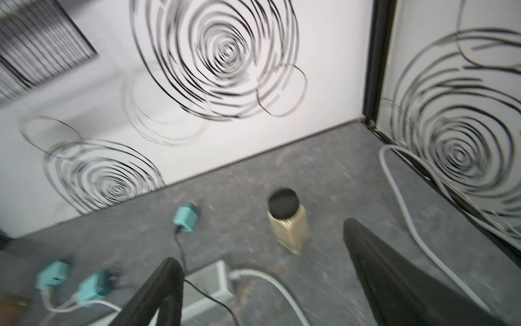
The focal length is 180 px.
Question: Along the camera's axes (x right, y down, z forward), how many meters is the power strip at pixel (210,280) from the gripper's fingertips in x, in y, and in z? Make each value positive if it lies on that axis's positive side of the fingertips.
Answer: -0.071, 0.116, 0.183

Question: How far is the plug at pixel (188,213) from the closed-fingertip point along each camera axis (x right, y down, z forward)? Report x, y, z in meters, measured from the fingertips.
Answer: -0.150, 0.053, 0.306

